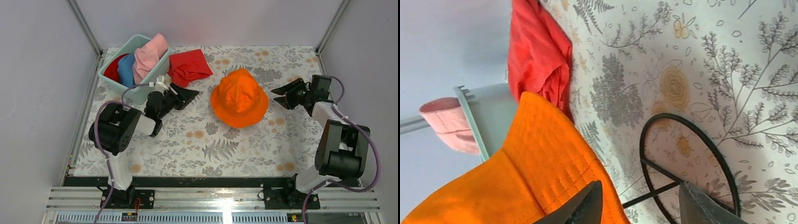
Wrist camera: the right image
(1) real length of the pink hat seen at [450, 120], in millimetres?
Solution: Roughly 97 millimetres at its longest.
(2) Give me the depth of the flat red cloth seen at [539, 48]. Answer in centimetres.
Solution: About 44.4 centimetres from the camera.
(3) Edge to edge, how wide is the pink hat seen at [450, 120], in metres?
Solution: That'd be about 0.058 metres.
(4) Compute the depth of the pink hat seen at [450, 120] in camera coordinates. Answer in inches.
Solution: Roughly 21.3 inches from the viewpoint.
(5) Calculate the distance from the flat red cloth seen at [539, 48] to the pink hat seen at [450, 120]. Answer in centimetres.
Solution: Around 23.0 centimetres.
